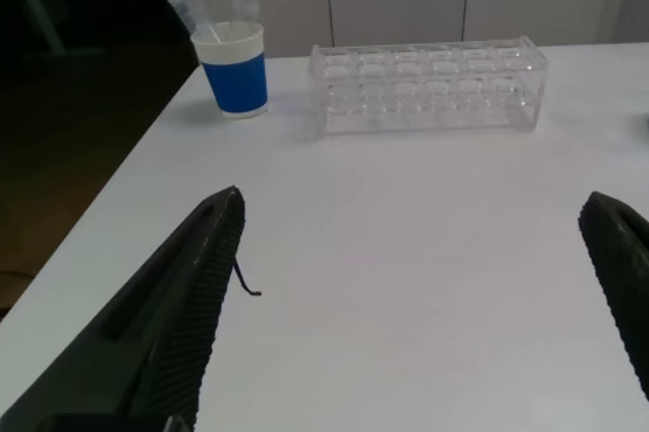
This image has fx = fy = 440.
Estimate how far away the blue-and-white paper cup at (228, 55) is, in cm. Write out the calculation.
Actual span ≈ 10.6 cm
Edge pixels: (226, 22), (232, 116)
Apparent span = √((232 − 226)² + (116 − 22)²) = 94 px
Distance from the camera = focal length × actual span / apparent span = 440 × 10.6 / 94 = 49.6 cm
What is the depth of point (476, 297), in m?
0.308
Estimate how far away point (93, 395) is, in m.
0.062
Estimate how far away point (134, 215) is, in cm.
39.2
